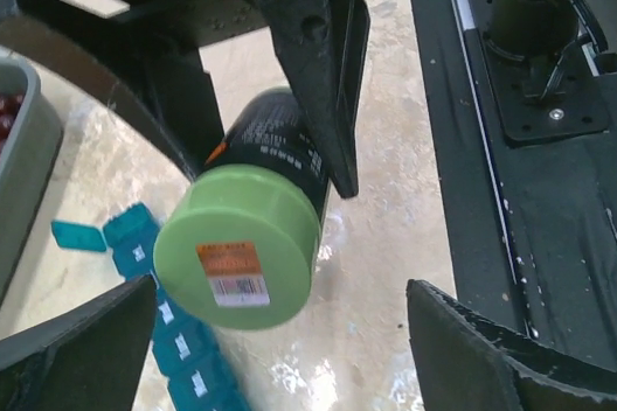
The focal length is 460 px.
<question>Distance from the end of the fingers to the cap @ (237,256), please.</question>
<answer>The fingertips are 2.2 cm from the cap @ (237,256).</answer>
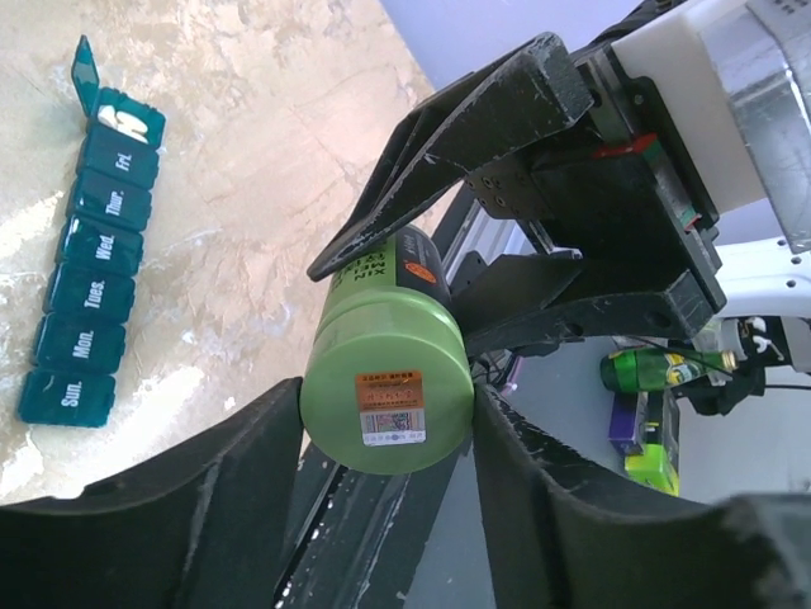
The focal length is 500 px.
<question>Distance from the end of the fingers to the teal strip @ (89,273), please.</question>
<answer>The fingertips are 21.4 cm from the teal strip @ (89,273).</answer>
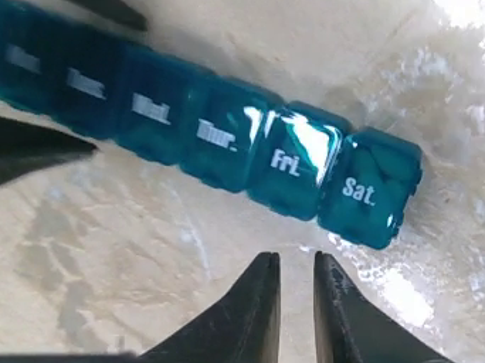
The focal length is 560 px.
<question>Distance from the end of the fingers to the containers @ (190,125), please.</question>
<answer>The fingertips are 8.5 cm from the containers @ (190,125).</answer>
